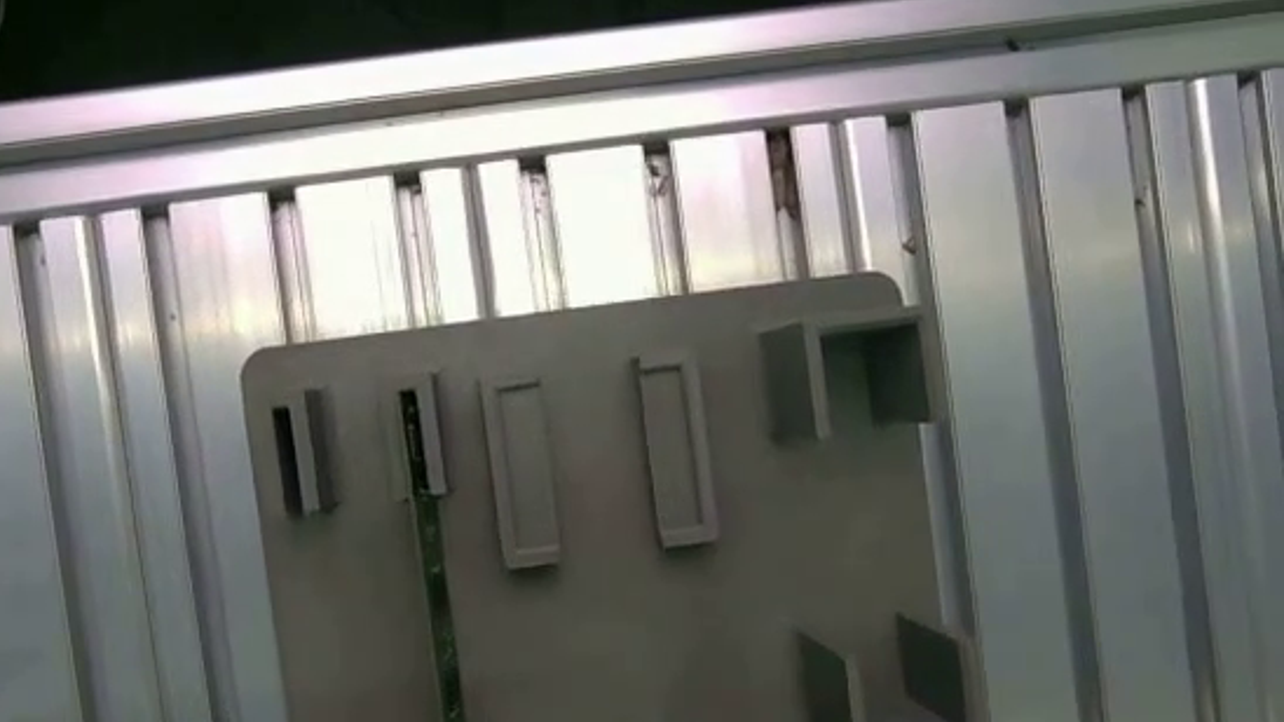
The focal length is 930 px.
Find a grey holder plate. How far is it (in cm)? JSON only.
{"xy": [746, 622], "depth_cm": 28.9}
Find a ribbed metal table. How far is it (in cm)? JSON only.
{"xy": [45, 622], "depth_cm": 28.8}
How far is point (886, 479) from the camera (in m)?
0.292
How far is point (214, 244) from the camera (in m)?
0.290
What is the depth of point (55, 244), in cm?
28.8
